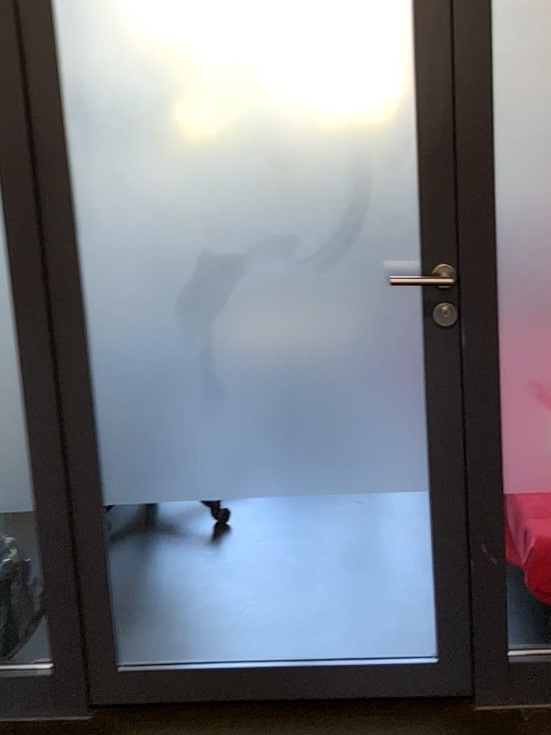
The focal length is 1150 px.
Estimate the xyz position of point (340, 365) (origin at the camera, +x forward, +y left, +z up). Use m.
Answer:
(2.61, -0.14, 0.01)

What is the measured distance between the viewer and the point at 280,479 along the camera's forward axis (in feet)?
8.80

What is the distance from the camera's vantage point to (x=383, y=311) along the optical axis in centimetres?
257

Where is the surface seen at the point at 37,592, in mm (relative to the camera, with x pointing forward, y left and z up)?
(2792, 569, -535)

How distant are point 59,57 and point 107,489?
39.2 inches

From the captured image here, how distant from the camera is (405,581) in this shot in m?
3.27

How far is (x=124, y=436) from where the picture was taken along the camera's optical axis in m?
2.66

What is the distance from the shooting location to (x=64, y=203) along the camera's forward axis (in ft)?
8.15

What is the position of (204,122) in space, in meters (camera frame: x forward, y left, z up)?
(2.44, 0.15, 0.53)

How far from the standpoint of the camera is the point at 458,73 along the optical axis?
2372 millimetres

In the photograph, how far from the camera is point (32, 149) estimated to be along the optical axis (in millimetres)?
2429

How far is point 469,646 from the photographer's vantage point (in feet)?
9.09

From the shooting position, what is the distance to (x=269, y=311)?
257 cm
